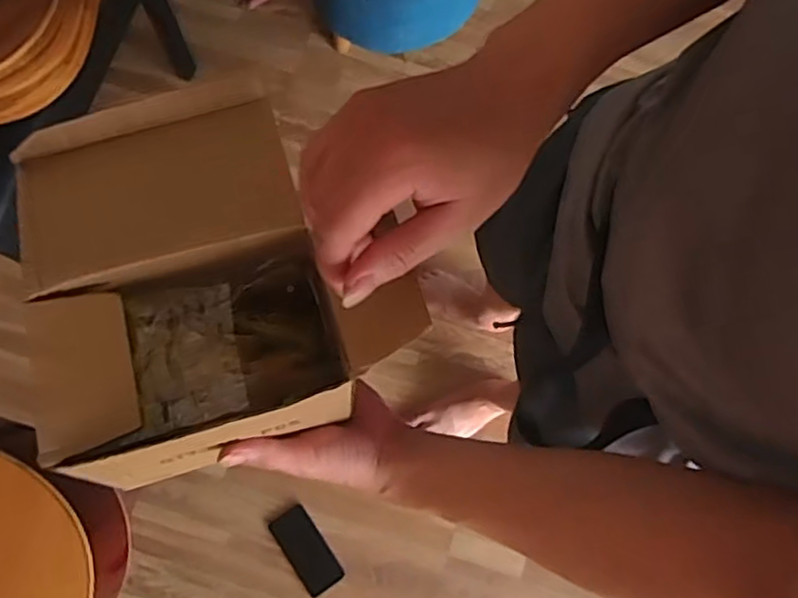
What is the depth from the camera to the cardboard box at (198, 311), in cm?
40.6
